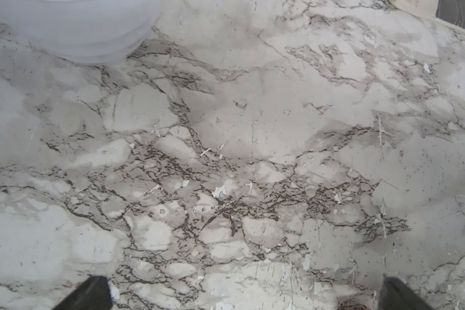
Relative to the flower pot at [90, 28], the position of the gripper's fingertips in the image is lower.
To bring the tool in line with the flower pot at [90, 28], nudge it left.
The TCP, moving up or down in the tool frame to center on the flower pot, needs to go 2.6 in up.
